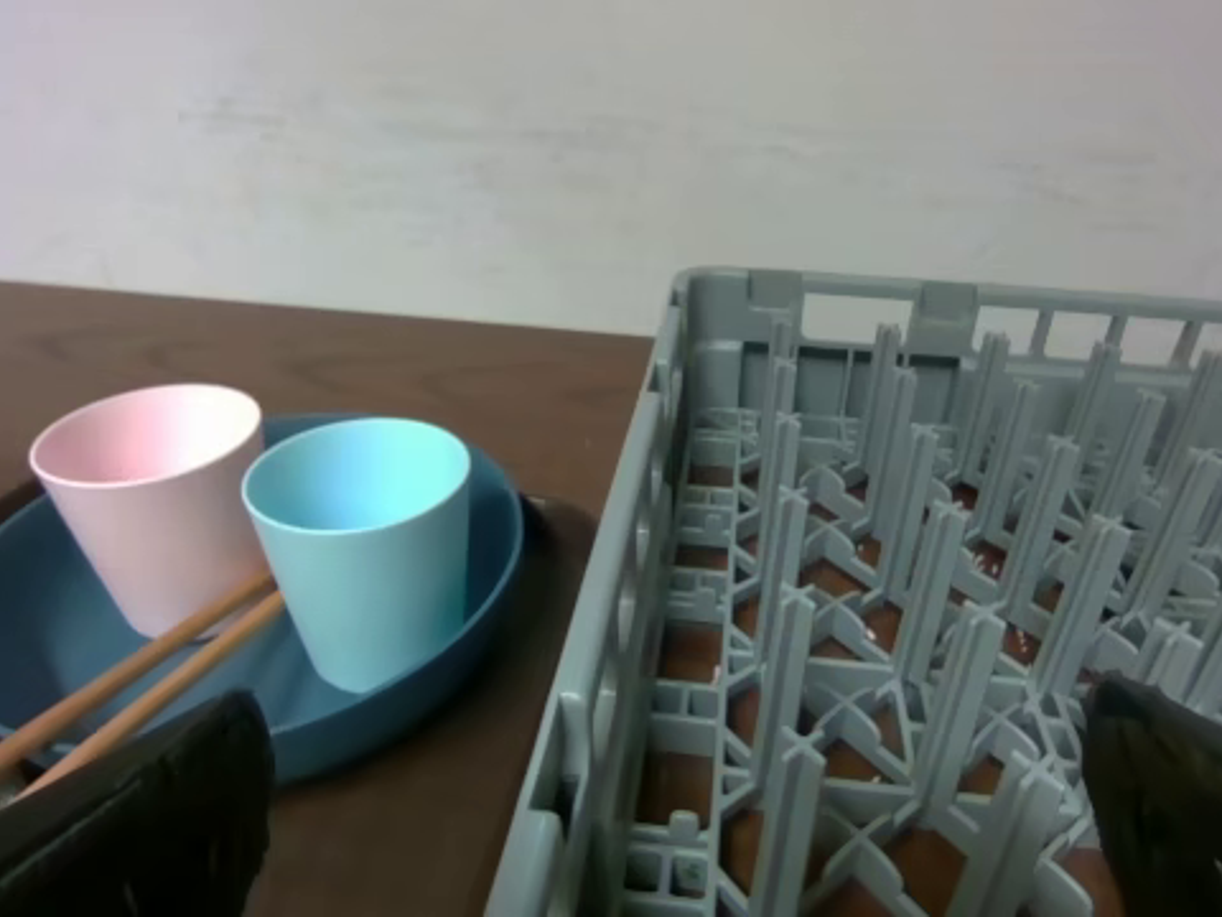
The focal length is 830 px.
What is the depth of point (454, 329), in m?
0.621
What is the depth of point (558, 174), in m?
0.570
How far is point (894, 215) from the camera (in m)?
0.549
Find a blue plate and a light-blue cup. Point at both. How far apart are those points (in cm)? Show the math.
Blue plate: pixel (31, 632), depth ≈ 30.6 cm
Light-blue cup: pixel (357, 485), depth ≈ 31.5 cm
Gap in the image plane ≈ 13.2 cm
Depth gap = 31.5 − 30.6 = 0.9 cm
Distance = √(gap in the image plane² + depth gap²) = √(13.2² + 0.9²) = 13.2 cm
